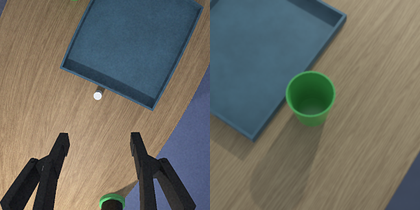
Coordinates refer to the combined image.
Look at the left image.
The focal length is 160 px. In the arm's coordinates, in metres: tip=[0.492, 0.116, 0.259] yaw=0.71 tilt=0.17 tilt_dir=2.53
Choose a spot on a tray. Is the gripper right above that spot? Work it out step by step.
Tray: at (132, 36)
Spot straight below the gripper: (108, 92)
Error right in the picture ≈ 0.058 m
Error up in the picture ≈ 0.135 m
Picture right, in the arm's axes = (cos(yaw), sin(yaw)) = (cos(0.71), sin(0.71)) = (0.758, 0.652)
Picture up, in the arm's axes = (-sin(yaw), cos(yaw)) = (-0.652, 0.758)
Move = error right × picture right + error up × picture up = 0.058 × (0.758, 0.652) + 0.135 × (-0.652, 0.758) = (-0.044, 0.140) m
Goal = tip + move = (0.492, 0.116) + (-0.044, 0.140) = (0.448, 0.256) m
Distance to move = √((-0.044)² + 0.140²) = 0.147 m
Lined up (within 0.02 m)? 0.147 ≥ 0.02, so no
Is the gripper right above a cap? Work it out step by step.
Cap: at (98, 95)
Spot straight below the gripper: (108, 92)
Error right in the picture ≈ -0.023 m
Error up in the picture ≈ 0.000 m
Picture right, in the arm's axes = (cos(yaw), sin(yaw)) = (cos(0.71), sin(0.71)) = (0.758, 0.652)
Picture up, in the arm's axes = (-sin(yaw), cos(yaw)) = (-0.652, 0.758)
Move = error right × picture right + error up × picture up = -0.023 × (0.758, 0.652) + 0.000 × (-0.652, 0.758) = (-0.017, -0.015) m
Goal = tip + move = (0.492, 0.116) + (-0.017, -0.015) = (0.475, 0.101) m
Distance to move = √((-0.017)² + (-0.015)²) = 0.023 m
Lined up (within 0.02 m)? 0.023 ≥ 0.02, so no
